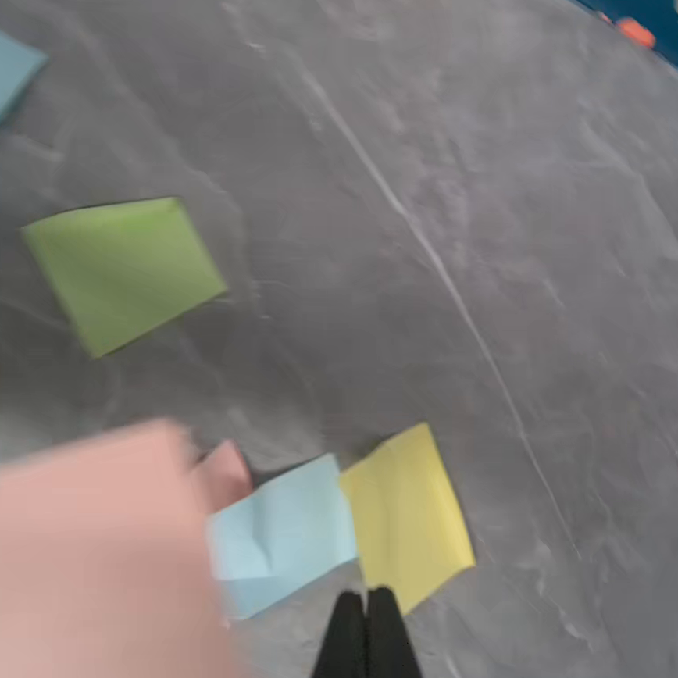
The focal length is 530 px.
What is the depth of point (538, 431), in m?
0.325
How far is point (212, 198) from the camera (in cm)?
30.4
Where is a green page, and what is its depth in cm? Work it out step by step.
Location: (126, 265)
Opposite edges: (56, 295), (191, 224)
Apparent span = √((191 - 56)² + (295 - 224)²) = 153 px
Real span ≈ 7.7 cm
Depth = focal length · real span / apparent span = 530 · 7.7 / 153 = 26.7 cm
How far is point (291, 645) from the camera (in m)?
0.259
